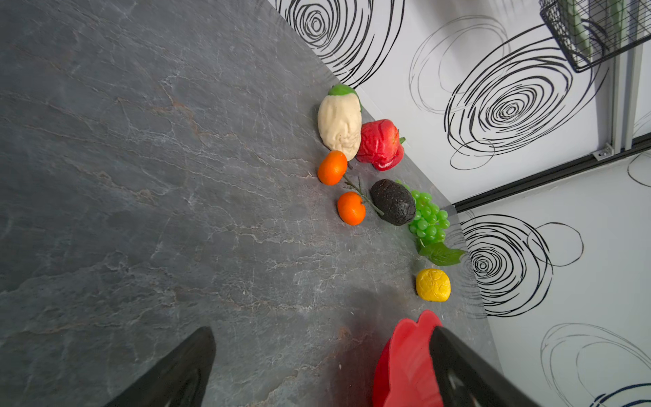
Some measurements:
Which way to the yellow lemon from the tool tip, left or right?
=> Looks like right.
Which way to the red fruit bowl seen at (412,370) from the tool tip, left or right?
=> Looks like right.
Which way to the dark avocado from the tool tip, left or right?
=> Looks like right.
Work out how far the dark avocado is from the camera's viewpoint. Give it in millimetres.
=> It's 363 millimeters away.
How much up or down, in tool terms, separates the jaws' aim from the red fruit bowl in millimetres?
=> Around 215 millimeters down, I think.
